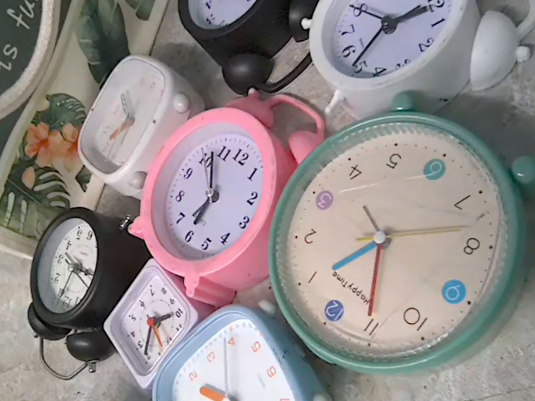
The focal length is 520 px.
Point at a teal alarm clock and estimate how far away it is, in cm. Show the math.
Position in the image: (399, 218)
Edge pixels: (288, 184), (512, 304)
Span in pixels = √((512 − 288)² + (304 − 184)²) = 254 px
Real span ≈ 12.5 cm
Distance = focal length × real span / span in pixels = 520 × 12.5 / 254 = 25.6 cm
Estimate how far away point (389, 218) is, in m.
0.271
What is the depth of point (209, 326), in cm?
30.9
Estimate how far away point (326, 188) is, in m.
0.296
